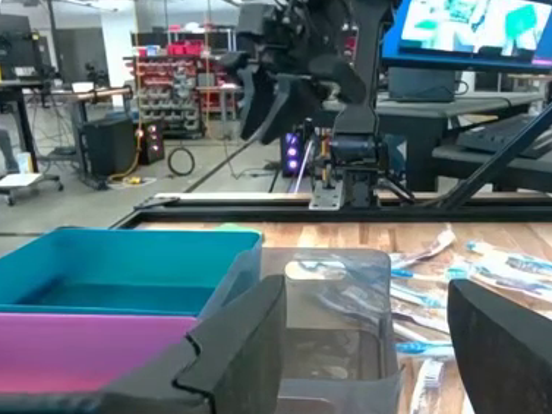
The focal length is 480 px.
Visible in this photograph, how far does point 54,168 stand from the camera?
3.908m

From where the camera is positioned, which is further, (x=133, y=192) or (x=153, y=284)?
(x=133, y=192)

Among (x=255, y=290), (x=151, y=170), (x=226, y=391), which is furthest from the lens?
(x=151, y=170)

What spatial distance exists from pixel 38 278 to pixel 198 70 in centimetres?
421.8

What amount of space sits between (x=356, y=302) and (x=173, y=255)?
0.237 meters

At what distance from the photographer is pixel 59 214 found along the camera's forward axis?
118.36 inches

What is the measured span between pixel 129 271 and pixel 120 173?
131.96 inches

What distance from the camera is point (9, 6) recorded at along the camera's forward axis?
453.9 cm

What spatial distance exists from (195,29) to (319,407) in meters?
4.723

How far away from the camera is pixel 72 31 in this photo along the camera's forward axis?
4.590 m

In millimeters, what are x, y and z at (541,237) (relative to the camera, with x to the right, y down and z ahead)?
(360, 42, 609)

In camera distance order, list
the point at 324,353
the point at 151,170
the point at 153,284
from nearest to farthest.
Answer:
the point at 324,353
the point at 153,284
the point at 151,170

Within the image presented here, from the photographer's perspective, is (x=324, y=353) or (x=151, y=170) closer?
(x=324, y=353)

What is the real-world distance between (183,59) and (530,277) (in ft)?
14.351

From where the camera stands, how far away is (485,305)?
0.086m

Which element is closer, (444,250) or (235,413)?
(235,413)

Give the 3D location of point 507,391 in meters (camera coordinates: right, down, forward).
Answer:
(0.039, 0.031, 0.075)

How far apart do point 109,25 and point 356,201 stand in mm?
4518

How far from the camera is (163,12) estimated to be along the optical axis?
455.6 centimetres

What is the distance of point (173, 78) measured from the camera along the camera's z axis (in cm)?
449.4

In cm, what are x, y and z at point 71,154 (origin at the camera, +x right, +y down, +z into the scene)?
(-160.9, -41.5, 392.5)

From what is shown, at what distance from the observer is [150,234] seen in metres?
0.552

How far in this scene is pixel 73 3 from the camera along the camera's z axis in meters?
4.542
